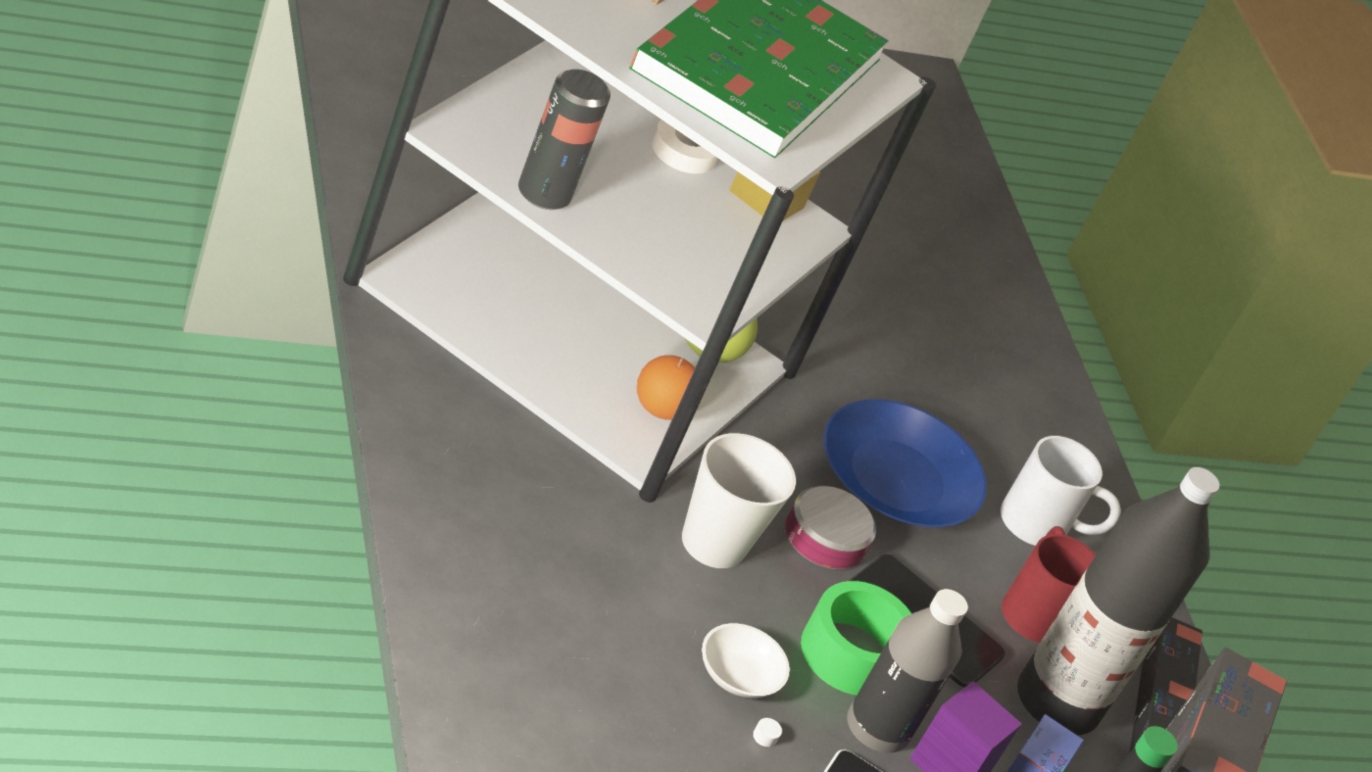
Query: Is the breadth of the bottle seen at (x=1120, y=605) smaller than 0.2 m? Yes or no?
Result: Yes
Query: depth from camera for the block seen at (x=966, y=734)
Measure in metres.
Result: 2.25 m
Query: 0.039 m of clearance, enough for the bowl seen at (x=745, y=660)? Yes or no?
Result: No
